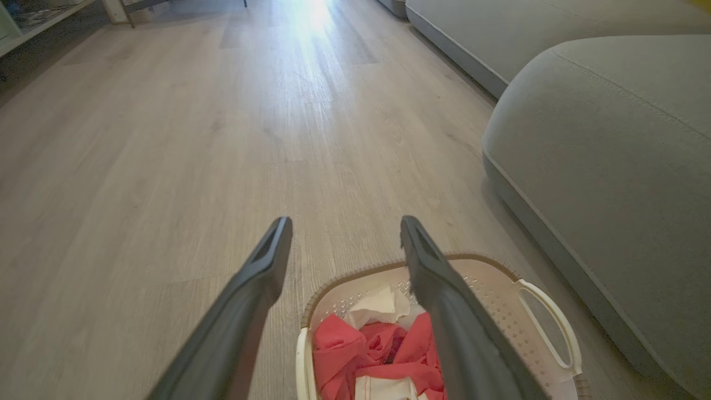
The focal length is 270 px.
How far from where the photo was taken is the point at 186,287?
509 millimetres

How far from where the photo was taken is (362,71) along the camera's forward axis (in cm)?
116.6

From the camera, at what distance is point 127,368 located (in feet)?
1.362

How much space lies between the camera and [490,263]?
37.7 centimetres

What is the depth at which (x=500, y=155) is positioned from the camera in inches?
21.52

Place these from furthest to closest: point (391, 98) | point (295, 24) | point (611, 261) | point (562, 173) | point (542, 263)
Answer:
point (295, 24) > point (391, 98) > point (542, 263) > point (562, 173) > point (611, 261)

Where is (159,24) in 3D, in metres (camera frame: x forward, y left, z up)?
(1.637, 1.208, 1.045)

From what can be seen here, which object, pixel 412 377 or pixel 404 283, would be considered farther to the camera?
pixel 404 283

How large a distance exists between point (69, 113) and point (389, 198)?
3.936ft

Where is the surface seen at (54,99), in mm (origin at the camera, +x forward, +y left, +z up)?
(1015, 1185, 367)

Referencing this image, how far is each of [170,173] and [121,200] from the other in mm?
125

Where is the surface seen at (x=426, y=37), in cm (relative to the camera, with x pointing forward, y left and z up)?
(146.2, -40.4, 84.1)

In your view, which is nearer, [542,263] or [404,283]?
[404,283]

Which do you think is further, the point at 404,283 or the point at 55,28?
the point at 55,28

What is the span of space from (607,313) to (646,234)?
0.480ft

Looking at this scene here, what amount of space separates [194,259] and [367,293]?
38.4cm

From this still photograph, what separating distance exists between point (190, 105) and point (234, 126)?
0.805 feet

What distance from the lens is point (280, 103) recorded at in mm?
975

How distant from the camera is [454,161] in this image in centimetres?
76.1

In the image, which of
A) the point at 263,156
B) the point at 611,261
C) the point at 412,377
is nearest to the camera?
the point at 412,377

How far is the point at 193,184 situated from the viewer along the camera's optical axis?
0.692 metres

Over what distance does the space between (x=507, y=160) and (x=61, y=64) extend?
197.2cm

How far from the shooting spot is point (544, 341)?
32.0 cm
